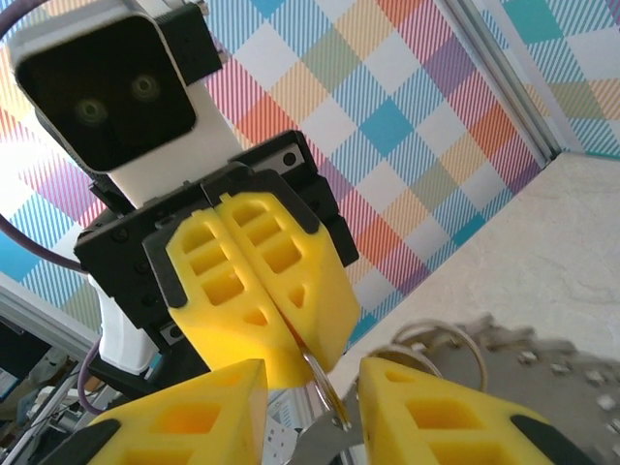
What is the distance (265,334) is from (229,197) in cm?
5.7

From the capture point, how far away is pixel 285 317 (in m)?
0.097

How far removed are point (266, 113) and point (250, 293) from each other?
2.217 ft

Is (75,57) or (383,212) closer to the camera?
(75,57)

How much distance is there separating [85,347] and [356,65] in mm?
796

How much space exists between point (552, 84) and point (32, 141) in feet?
3.142

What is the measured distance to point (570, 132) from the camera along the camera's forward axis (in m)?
0.769

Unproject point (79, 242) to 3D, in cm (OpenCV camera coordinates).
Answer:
(-8.4, 0.3, 14.0)

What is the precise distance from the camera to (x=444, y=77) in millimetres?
769

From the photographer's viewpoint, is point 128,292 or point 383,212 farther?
point 383,212

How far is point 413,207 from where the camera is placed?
33.47 inches

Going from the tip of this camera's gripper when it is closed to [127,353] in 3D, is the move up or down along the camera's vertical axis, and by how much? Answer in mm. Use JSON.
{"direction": "down", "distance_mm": 92}

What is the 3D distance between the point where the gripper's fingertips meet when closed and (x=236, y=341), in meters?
0.021

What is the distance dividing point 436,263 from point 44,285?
853 mm

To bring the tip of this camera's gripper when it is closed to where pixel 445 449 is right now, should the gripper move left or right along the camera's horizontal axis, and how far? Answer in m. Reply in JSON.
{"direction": "right", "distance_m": 0.020}

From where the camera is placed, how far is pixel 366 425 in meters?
0.084

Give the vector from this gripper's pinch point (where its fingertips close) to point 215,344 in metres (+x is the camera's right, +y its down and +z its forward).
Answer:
(-0.025, -0.006, 0.007)

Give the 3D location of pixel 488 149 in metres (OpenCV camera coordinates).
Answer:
(0.407, -0.187, 0.841)

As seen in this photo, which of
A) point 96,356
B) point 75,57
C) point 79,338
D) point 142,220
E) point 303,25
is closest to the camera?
point 75,57

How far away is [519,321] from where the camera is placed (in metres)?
0.612

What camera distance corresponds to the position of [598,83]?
0.622 meters

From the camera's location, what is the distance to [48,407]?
2.758 feet

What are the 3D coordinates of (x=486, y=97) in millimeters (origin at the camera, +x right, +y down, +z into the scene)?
(384, -289, 800)

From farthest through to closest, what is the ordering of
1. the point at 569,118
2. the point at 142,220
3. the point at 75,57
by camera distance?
the point at 569,118, the point at 142,220, the point at 75,57

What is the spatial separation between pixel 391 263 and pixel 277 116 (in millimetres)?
416

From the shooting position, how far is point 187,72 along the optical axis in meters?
0.129

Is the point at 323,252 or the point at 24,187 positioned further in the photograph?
the point at 24,187
